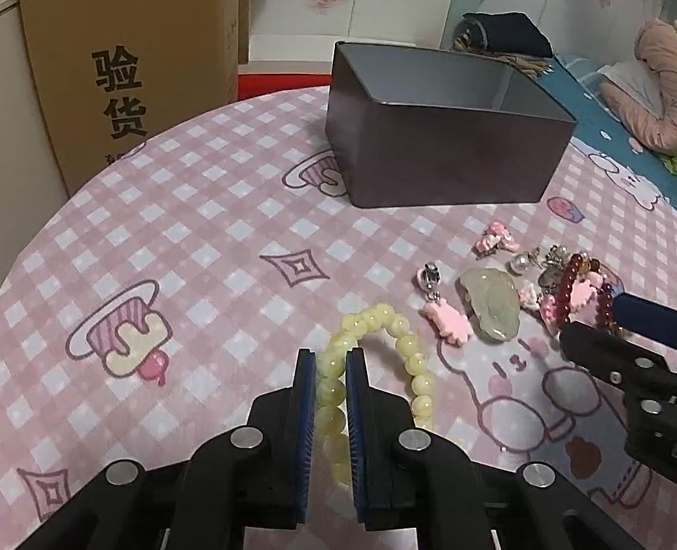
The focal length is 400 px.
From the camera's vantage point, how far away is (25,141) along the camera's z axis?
26.00 inches

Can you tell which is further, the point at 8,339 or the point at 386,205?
the point at 386,205

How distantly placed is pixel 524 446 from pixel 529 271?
105 mm

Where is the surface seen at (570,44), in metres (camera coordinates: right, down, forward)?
(1.062, -1.035, 1.401)

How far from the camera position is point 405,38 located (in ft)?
4.544

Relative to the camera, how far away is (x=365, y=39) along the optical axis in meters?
1.370

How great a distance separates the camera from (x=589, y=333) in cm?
15.0

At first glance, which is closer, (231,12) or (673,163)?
(231,12)

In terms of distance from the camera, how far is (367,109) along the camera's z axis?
0.188 meters

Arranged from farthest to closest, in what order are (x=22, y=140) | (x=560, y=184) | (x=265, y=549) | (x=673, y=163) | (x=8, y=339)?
(x=673, y=163)
(x=22, y=140)
(x=560, y=184)
(x=8, y=339)
(x=265, y=549)

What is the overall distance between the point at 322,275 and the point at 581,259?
0.154 metres

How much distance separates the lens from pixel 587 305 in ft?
0.677

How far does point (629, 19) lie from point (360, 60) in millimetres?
2009

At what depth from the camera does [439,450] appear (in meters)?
0.075

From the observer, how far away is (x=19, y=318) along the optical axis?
155 millimetres

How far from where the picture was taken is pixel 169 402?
0.147 meters

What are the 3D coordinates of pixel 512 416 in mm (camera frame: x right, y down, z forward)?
(77, 63, 159)

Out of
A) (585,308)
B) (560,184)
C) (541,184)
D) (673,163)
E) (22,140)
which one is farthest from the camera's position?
(673,163)

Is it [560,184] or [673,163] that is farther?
[673,163]

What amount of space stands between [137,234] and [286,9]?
4.600ft

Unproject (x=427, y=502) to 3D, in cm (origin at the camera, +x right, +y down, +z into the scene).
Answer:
(1.6, 4.2, 6.4)

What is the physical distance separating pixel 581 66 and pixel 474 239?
1.734m

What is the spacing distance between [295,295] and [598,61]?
2.061 m
